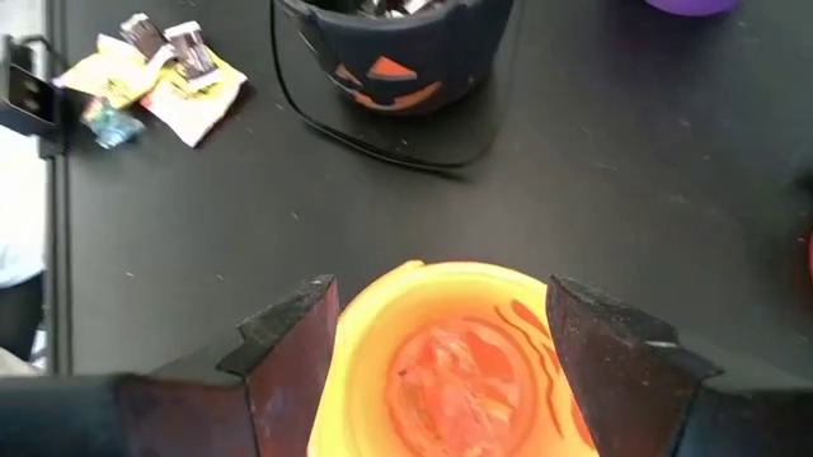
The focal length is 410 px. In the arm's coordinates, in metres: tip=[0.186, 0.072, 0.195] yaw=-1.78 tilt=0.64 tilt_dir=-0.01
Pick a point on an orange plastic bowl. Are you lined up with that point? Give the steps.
Orange plastic bowl: at (445, 370)
Spot straight below the gripper: (458, 322)
Gap right in the image ≈ -0.010 m
Gap up in the image ≈ -0.033 m
Image right, in the arm's axes = (cos(yaw), sin(yaw)) = (cos(-1.78), sin(-1.78)) = (-0.208, -0.978)
Image up, in the arm's axes = (-sin(yaw), cos(yaw)) = (0.978, -0.208)
Move = gap right · image right + gap up · image up = -0.010 · (-0.208, -0.978) + (-0.033) · (0.978, -0.208) = (-0.030, 0.017) m
New position = tip + move = (0.186, 0.072) + (-0.030, 0.017) = (0.156, 0.089) m
Length of the move = √((-0.030)² + 0.017²) = 0.034 m
Lined up (within 0.02 m)? 0.034 ≥ 0.02, so no
